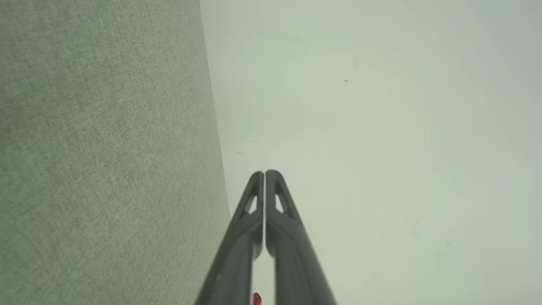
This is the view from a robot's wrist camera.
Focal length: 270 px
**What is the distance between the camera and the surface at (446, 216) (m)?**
0.571 meters.

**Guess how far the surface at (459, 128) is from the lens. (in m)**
0.503 meters.

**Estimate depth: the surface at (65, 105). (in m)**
0.144 meters.

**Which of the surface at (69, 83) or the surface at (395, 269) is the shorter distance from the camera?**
The surface at (69, 83).

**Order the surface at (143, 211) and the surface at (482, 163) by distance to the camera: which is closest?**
The surface at (143, 211).

